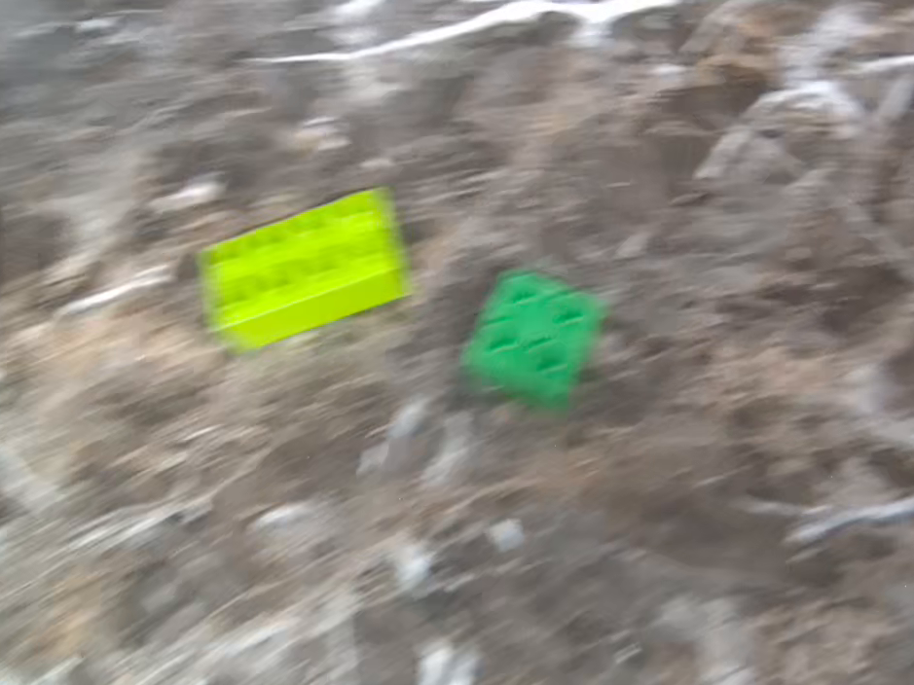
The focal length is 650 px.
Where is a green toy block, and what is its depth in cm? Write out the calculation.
Pixel: (310, 270)
Edges: (205, 306), (398, 238)
Apparent size = √((398 − 205)² + (306 − 238)²) = 205 px
Physical size ≈ 7.1 cm
Depth = focal length × physical size / apparent size = 650 × 7.1 / 205 = 22.5 cm
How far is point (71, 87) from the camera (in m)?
0.30
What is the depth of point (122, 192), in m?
0.27
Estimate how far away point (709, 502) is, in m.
0.20
